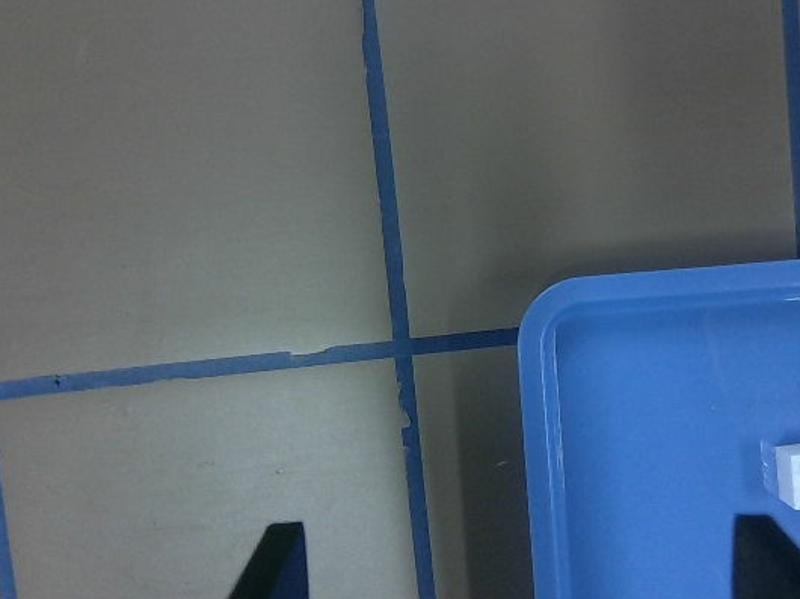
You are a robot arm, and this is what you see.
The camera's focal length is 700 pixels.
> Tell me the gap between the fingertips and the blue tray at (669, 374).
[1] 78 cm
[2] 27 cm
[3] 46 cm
[2]
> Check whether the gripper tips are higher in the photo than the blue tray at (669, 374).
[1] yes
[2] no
[2]
